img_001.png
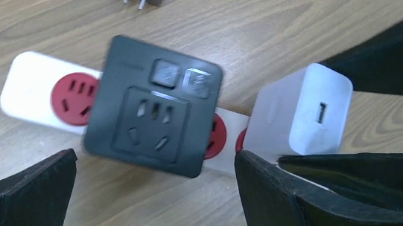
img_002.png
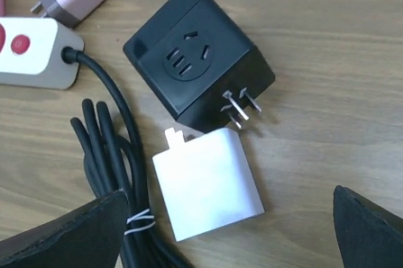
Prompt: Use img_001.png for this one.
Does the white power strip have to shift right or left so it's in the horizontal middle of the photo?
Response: Right

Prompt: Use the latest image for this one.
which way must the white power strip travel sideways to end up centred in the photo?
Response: Right

